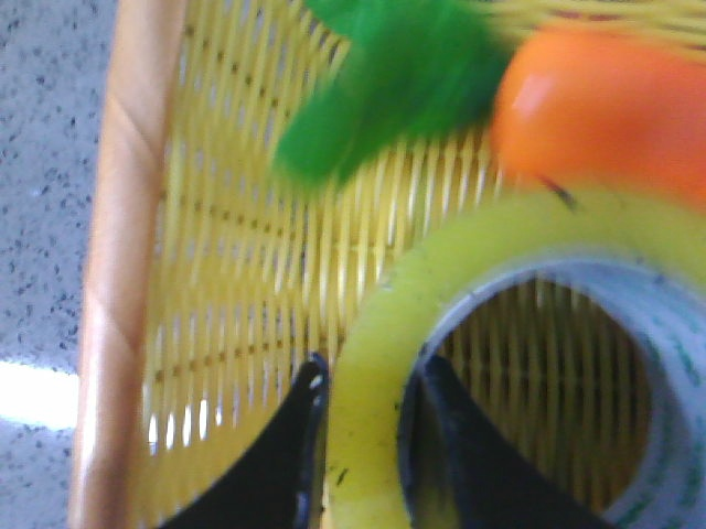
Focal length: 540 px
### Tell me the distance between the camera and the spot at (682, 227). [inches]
It's 3.7 inches away.

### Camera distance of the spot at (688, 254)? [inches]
It's 3.7 inches away.

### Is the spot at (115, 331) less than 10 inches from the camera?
yes

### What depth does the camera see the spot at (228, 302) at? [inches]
5.6 inches, roughly.

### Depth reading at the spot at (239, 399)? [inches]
The spot at (239, 399) sits about 5.8 inches away.

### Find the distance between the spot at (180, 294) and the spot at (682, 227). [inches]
roughly 4.1 inches

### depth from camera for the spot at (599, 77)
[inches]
5.1 inches from the camera.

